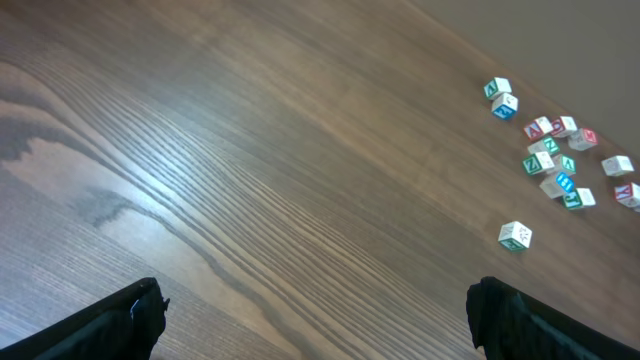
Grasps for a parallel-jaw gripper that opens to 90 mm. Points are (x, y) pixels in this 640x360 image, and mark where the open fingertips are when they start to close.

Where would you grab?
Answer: [[502, 215], [516, 261]]

